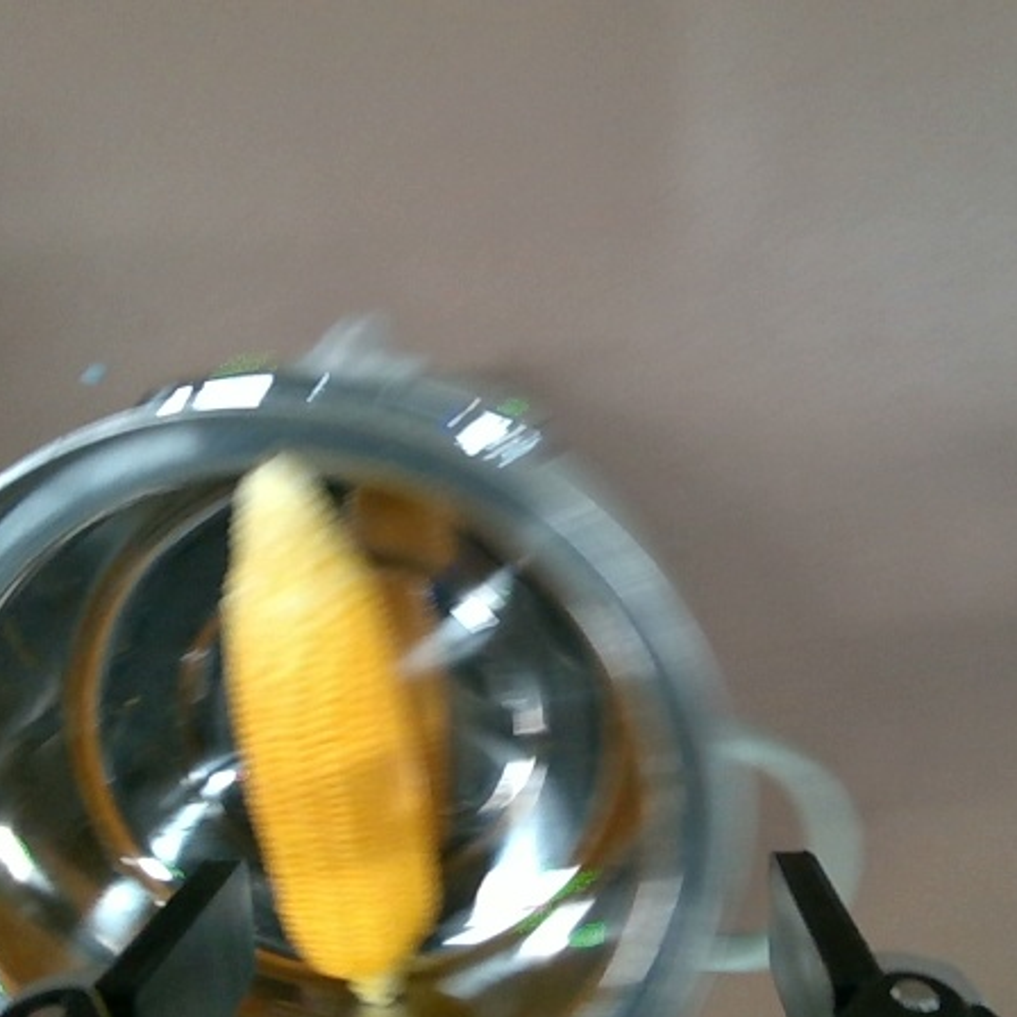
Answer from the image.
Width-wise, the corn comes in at 47mm.
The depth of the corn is 229mm.
